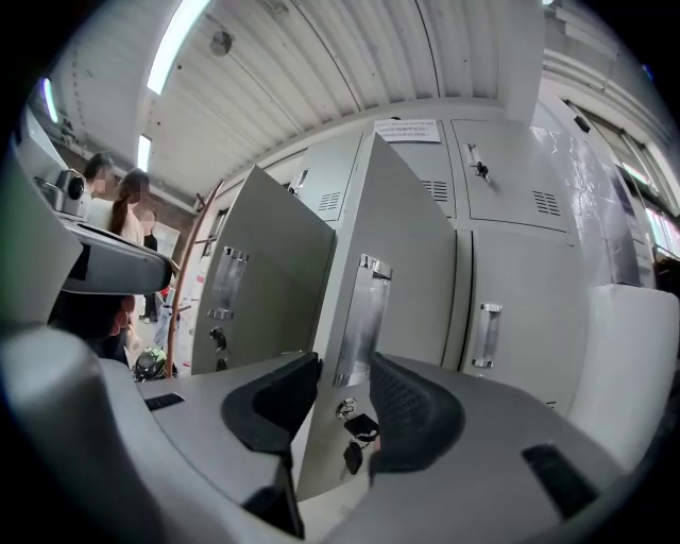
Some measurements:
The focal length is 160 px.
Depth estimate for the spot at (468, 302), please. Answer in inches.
approx. 9.9 inches
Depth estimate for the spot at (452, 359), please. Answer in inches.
approx. 9.4 inches
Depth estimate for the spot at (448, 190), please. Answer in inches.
approx. 12.5 inches
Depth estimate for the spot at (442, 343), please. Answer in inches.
approx. 9.7 inches
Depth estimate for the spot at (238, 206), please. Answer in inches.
approx. 8.6 inches
